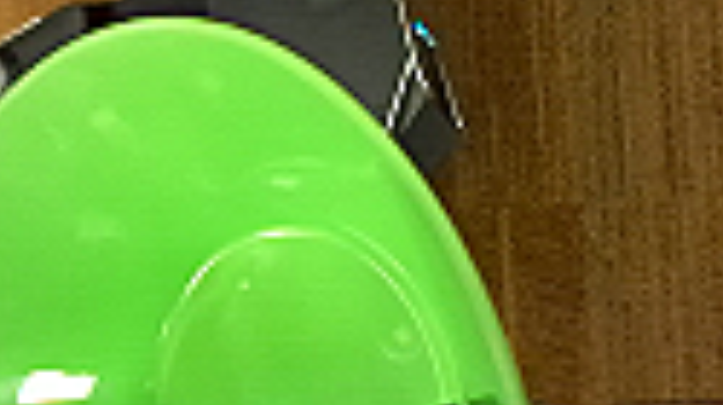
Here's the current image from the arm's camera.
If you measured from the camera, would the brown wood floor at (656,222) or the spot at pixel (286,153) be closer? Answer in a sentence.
That's the spot at pixel (286,153).
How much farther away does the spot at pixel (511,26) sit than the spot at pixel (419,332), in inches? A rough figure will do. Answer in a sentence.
The gap is 24 in.
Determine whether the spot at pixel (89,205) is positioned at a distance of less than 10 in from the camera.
yes
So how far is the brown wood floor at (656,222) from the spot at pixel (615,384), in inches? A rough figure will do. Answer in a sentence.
My estimate is 9 in.
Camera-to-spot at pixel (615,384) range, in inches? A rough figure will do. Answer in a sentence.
The depth is 29 in.
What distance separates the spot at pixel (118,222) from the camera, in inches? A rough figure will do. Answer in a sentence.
I'd say 8 in.
